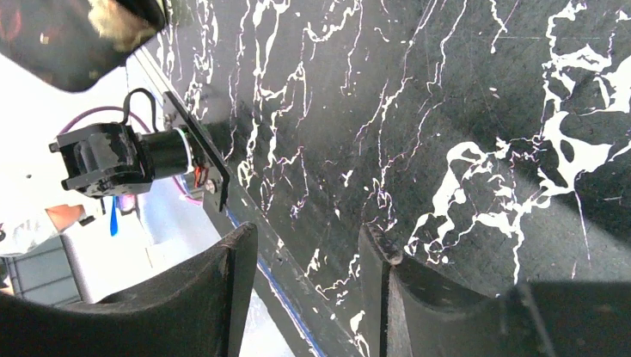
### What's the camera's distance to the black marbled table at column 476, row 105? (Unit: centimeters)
Somewhere near 18.4 centimeters.

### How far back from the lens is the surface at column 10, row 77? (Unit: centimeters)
The depth is 61.3 centimeters.

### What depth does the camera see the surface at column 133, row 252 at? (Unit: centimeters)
I'd estimate 115.9 centimeters.

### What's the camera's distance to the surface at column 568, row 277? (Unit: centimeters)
16.7 centimeters or so.

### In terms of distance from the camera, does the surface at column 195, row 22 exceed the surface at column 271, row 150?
yes

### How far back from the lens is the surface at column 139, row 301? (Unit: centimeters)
The depth is 7.0 centimeters.

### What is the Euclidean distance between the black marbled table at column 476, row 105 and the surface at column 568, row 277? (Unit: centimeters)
Looks like 9.2 centimeters.

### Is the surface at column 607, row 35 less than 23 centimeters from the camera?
yes

